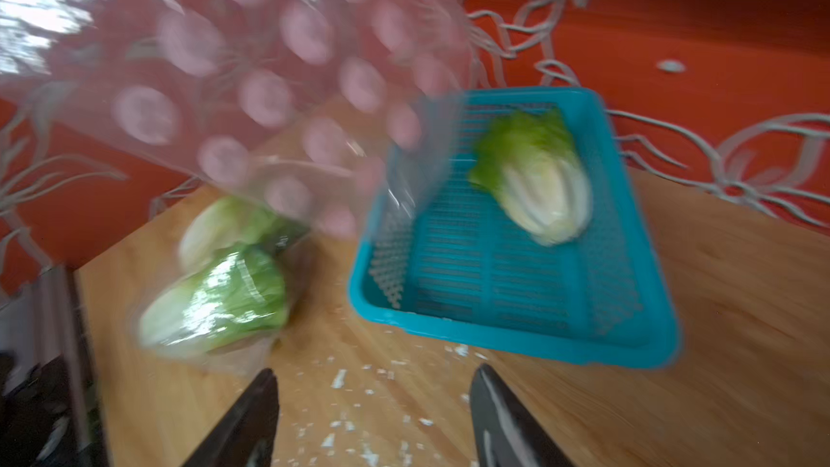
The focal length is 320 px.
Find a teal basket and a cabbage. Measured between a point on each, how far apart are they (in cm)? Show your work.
Teal basket: pixel (456, 278), depth ≈ 41.4 cm
Cabbage: pixel (526, 169), depth ≈ 39.7 cm
Difference in the image plane ≈ 15.2 cm
Depth difference = 41.4 − 39.7 = 1.7 cm
Total distance = √(difference in the image plane² + depth difference²) = √(15.2² + 1.7²) = 15.3 cm
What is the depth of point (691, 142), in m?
0.42
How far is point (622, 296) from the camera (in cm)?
29.2
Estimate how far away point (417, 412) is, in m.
0.33
